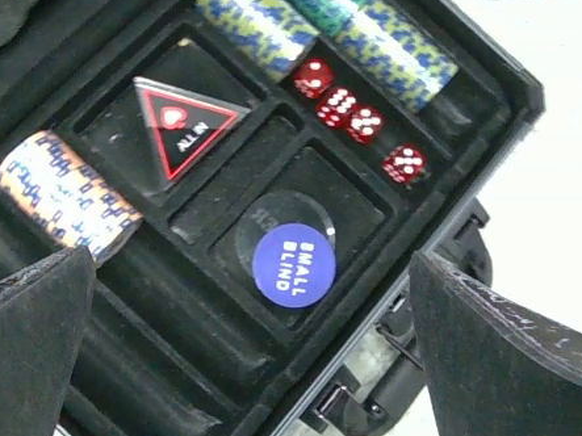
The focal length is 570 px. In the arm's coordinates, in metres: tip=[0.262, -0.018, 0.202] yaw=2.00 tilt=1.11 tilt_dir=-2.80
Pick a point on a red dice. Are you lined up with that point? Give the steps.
Red dice: at (402, 166)
Going straight down, the gripper lands at: (207, 294)
Gap right in the picture ~ 0.112 m
Gap up in the picture ~ 0.077 m
Picture right, in the arm's axes = (cos(yaw), sin(yaw)) = (cos(2.00), sin(2.00)) = (-0.416, 0.909)
Picture up, in the arm's axes = (-sin(yaw), cos(yaw)) = (-0.909, -0.416)
Move = gap right * picture right + gap up * picture up = 0.112 * (-0.416, 0.909) + 0.077 * (-0.909, -0.416) = (-0.117, 0.070) m
Target = tip + move = (0.262, -0.018) + (-0.117, 0.070) = (0.145, 0.052) m
Distance to move = sqrt((-0.117)**2 + 0.070**2) = 0.136 m
Lined up (within 0.02 m)? 0.136 >= 0.02, so no
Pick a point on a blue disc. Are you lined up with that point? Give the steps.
Blue disc: at (294, 255)
Going straight down, the gripper lands at: (207, 294)
Gap right in the picture ~ 0.049 m
Gap up in the picture ~ 0.023 m
Picture right, in the arm's axes = (cos(yaw), sin(yaw)) = (cos(2.00), sin(2.00)) = (-0.416, 0.909)
Picture up, in the arm's axes = (-sin(yaw), cos(yaw)) = (-0.909, -0.416)
Move = gap right * picture right + gap up * picture up = 0.049 * (-0.416, 0.909) + 0.023 * (-0.909, -0.416) = (-0.041, 0.035) m
Target = tip + move = (0.262, -0.018) + (-0.041, 0.035) = (0.221, 0.017) m
Distance to move = sqrt((-0.041)**2 + 0.035**2) = 0.054 m
Lined up (within 0.02 m)? 0.054 >= 0.02, so no
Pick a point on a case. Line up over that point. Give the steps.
Case: at (209, 364)
Going straight down, the gripper lands at: (207, 294)
Gap right in the picture ~ 0.002 m
Gap up in the picture ~ -0.038 m
Picture right, in the arm's axes = (cos(yaw), sin(yaw)) = (cos(2.00), sin(2.00)) = (-0.416, 0.909)
Picture up, in the arm's axes = (-sin(yaw), cos(yaw)) = (-0.909, -0.416)
Move = gap right * picture right + gap up * picture up = 0.002 * (-0.416, 0.909) + (-0.038) * (-0.909, -0.416) = (0.034, 0.018) m
Target = tip + move = (0.262, -0.018) + (0.034, 0.018) = (0.296, 0.000) m
Distance to move = sqrt(0.034**2 + 0.018**2) = 0.038 m
Lined up before moving (within 0.02 m)? 0.038 >= 0.02, so no
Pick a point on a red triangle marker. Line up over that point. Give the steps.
Red triangle marker: at (189, 120)
Going straight down, the gripper lands at: (207, 294)
Gap right in the picture ~ -0.014 m
Gap up in the picture ~ 0.101 m
Picture right, in the arm's axes = (cos(yaw), sin(yaw)) = (cos(2.00), sin(2.00)) = (-0.416, 0.909)
Picture up, in the arm's axes = (-sin(yaw), cos(yaw)) = (-0.909, -0.416)
Move = gap right * picture right + gap up * picture up = -0.014 * (-0.416, 0.909) + 0.101 * (-0.909, -0.416) = (-0.086, -0.055) m
Target = tip + move = (0.262, -0.018) + (-0.086, -0.055) = (0.176, -0.073) m
Distance to move = sqrt((-0.086)**2 + (-0.055)**2) = 0.102 m
Lined up before moving (within 0.02 m)? 0.102 >= 0.02, so no
